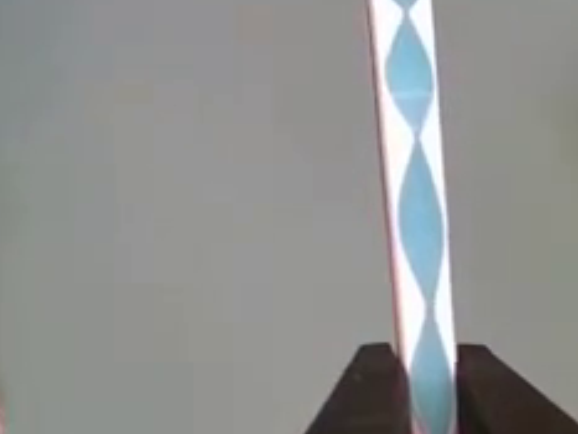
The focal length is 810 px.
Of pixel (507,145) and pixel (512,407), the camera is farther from pixel (507,145).
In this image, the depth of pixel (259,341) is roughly 312 mm.
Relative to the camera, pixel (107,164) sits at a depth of 329 mm.
